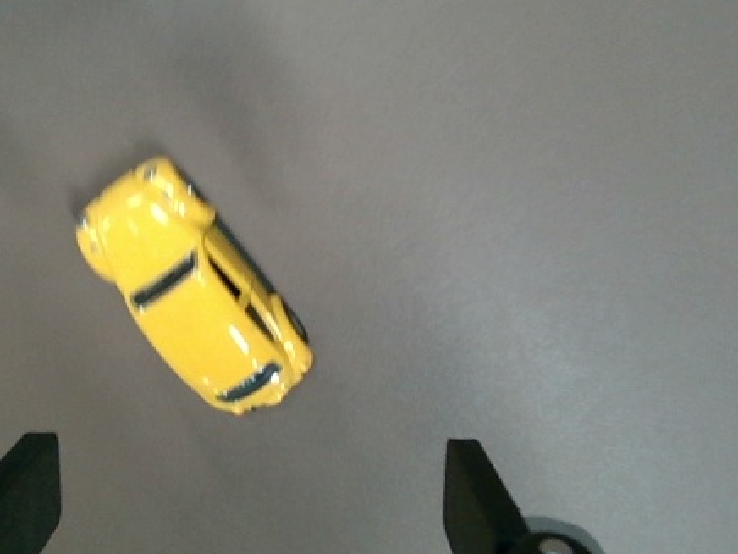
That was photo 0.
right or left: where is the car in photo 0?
left
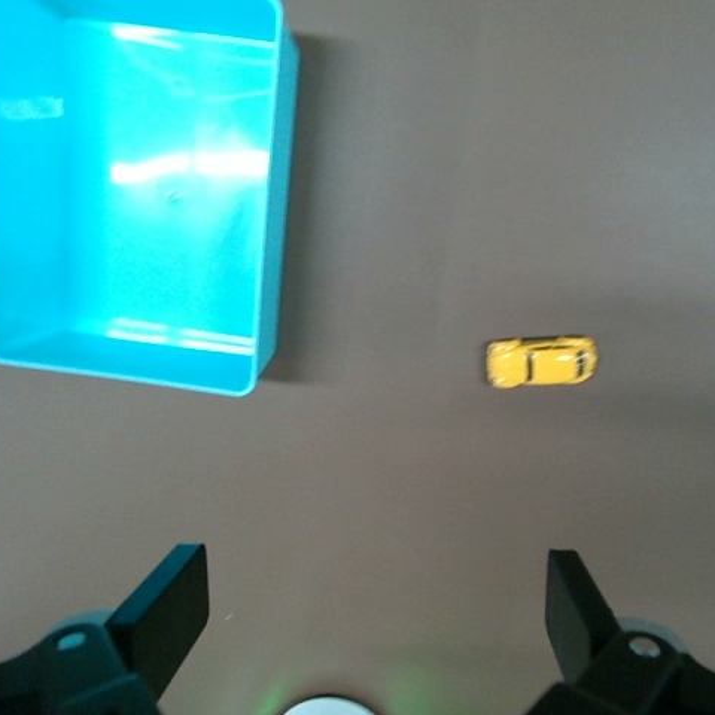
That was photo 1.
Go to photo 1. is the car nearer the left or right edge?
right
